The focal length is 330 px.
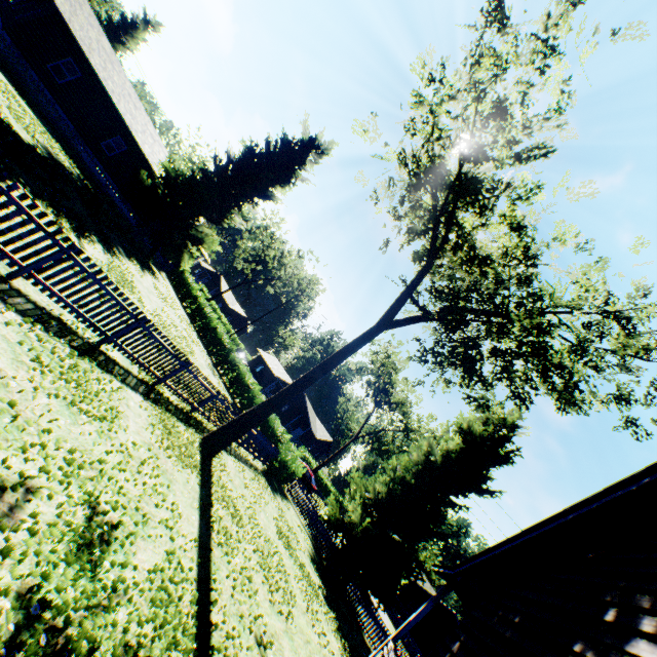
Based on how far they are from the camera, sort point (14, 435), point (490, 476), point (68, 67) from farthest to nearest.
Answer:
point (68, 67), point (490, 476), point (14, 435)

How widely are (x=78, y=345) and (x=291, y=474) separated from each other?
17722mm

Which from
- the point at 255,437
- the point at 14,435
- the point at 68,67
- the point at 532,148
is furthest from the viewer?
the point at 68,67

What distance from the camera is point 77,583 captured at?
12.8 feet

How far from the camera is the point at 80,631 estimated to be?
141 inches

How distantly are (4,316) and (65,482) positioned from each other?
322 cm

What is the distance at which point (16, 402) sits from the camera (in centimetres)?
475

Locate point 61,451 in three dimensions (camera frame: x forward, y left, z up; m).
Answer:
(5.04, 4.11, -1.88)

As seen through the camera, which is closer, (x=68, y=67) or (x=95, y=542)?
(x=95, y=542)

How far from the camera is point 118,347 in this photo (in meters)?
9.81

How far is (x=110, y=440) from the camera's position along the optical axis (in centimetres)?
646

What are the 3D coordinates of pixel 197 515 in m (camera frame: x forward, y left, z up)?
(8.05, 3.21, -4.59)

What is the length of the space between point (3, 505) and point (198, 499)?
5587 millimetres

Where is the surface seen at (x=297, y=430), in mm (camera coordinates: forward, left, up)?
(55031, 5245, -17111)

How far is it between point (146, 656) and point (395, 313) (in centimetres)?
1244

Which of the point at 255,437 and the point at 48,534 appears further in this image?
the point at 255,437

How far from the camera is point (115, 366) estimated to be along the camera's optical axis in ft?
28.8

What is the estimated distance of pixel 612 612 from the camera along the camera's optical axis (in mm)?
3406

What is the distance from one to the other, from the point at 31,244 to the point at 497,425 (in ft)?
83.7

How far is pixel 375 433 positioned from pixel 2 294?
39456 mm

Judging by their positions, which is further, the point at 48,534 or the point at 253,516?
the point at 253,516

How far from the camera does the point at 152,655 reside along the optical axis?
427cm

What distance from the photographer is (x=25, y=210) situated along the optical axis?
6.00 m
